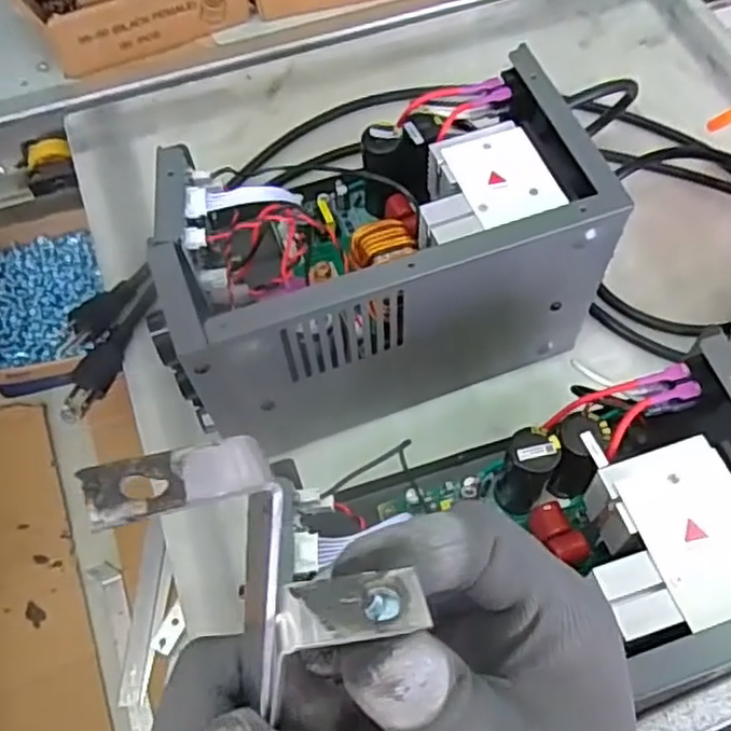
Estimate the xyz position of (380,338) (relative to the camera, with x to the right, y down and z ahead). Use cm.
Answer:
(0.8, -1.5, 41.0)

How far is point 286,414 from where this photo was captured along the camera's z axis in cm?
44.9

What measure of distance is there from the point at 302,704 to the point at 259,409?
0.812 feet

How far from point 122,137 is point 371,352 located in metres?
0.355

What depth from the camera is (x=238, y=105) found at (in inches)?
25.81

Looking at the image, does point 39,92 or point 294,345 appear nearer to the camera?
point 294,345

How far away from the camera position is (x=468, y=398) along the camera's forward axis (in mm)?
508

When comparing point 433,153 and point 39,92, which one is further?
point 39,92

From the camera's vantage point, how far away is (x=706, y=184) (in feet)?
1.879

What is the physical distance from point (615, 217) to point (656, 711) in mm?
277

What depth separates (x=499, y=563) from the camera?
0.638 feet

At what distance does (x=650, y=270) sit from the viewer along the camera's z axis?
556 mm

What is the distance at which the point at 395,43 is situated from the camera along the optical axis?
2.257 feet

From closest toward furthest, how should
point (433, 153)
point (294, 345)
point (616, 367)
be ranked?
point (294, 345)
point (433, 153)
point (616, 367)

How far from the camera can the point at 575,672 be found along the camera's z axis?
190 mm

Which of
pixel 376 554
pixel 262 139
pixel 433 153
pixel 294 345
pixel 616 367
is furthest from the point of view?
pixel 262 139

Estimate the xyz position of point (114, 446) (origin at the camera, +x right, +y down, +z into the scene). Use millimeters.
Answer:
(-197, 65, 581)

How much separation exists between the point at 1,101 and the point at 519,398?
0.507 metres

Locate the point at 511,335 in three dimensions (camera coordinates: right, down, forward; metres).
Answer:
(0.097, -0.019, 0.477)

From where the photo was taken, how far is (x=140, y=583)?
52.9cm

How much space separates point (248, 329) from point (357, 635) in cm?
22.8

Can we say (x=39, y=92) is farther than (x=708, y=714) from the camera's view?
Yes

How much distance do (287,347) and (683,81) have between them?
473 mm
